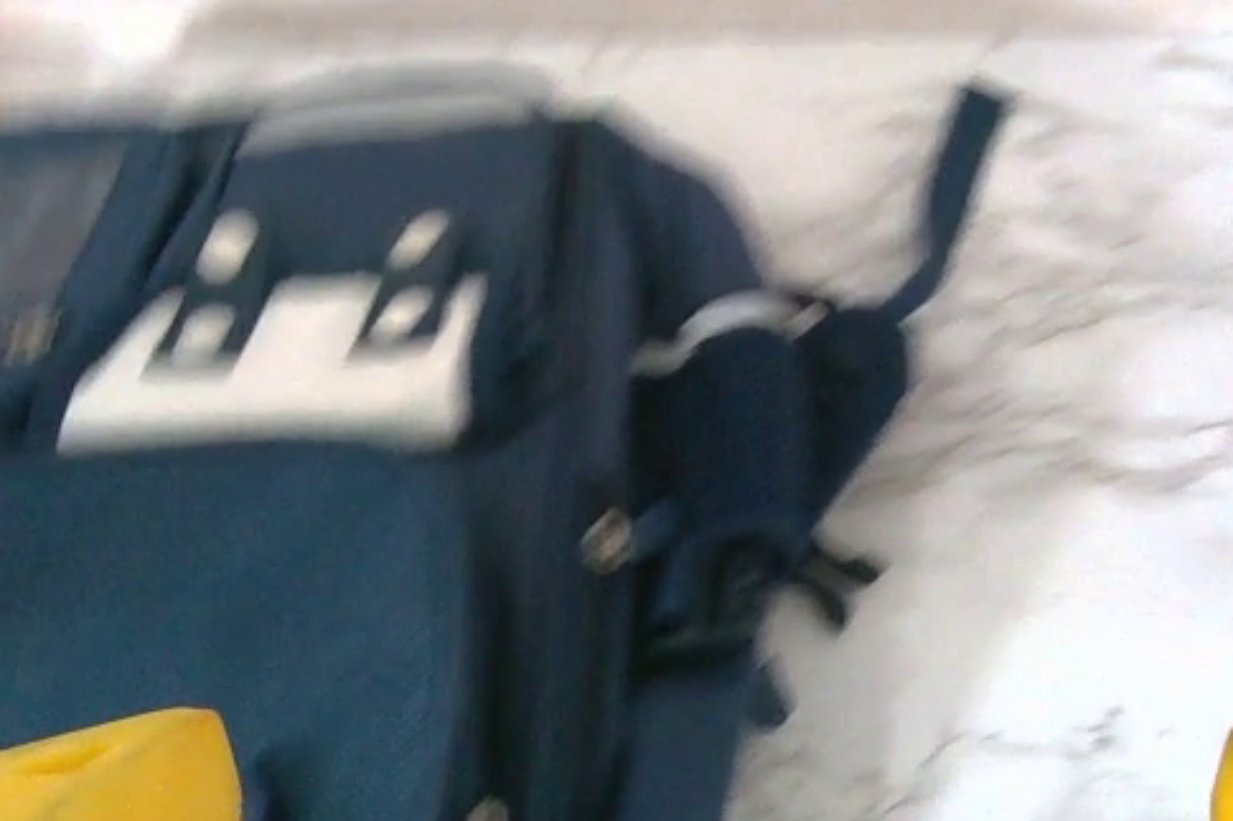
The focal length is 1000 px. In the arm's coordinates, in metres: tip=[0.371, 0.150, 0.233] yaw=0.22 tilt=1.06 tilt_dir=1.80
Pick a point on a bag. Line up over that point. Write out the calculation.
Bag: at (240, 529)
Where the gripper would land: below the image
Gap right in the image ≈ -0.118 m
Gap up in the image ≈ 0.085 m
Image right, in the arm's axes = (cos(yaw), sin(yaw)) = (cos(0.22), sin(0.22)) = (0.976, 0.218)
Image up, in the arm's axes = (-sin(yaw), cos(yaw)) = (-0.218, 0.976)
Move = gap right * image right + gap up * image up = -0.118 * (0.976, 0.218) + 0.085 * (-0.218, 0.976) = (-0.134, 0.057) m
Target = tip + move = (0.371, 0.150) + (-0.134, 0.057) = (0.237, 0.207) m
Distance to move = sqrt((-0.134)^2 + 0.057^2) = 0.146 m
Lined up to begin with (within 0.02 m)? 0.146 >= 0.02, so no
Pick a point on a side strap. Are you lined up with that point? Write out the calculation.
Side strap: at (939, 199)
Where the gripper would land: below the image
Gap right in the image ≈ 0.088 m
Gap up in the image ≈ 0.302 m
Image right, in the arm's axes = (cos(yaw), sin(yaw)) = (cos(0.22), sin(0.22)) = (0.976, 0.218)
Image up, in the arm's axes = (-sin(yaw), cos(yaw)) = (-0.218, 0.976)
Move = gap right * image right + gap up * image up = 0.088 * (0.976, 0.218) + 0.302 * (-0.218, 0.976) = (0.020, 0.314) m
Target = tip + move = (0.371, 0.150) + (0.020, 0.314) = (0.391, 0.464) m
Distance to move = sqrt(0.020^2 + 0.314^2) = 0.315 m
Lined up (within 0.02 m)? 0.315 >= 0.02, so no
